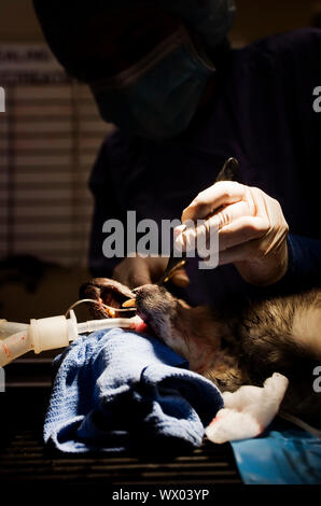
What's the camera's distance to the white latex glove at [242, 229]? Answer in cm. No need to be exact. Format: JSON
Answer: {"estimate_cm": 78}
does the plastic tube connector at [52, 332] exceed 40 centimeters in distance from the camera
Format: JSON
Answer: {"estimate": true}
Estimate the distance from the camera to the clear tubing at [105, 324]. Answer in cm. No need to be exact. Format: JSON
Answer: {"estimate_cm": 81}
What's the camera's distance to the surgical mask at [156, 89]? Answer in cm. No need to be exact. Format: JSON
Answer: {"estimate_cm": 102}
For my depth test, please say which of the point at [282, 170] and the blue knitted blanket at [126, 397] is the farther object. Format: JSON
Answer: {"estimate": "point at [282, 170]"}
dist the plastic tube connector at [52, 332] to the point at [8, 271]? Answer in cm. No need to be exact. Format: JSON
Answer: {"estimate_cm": 23}
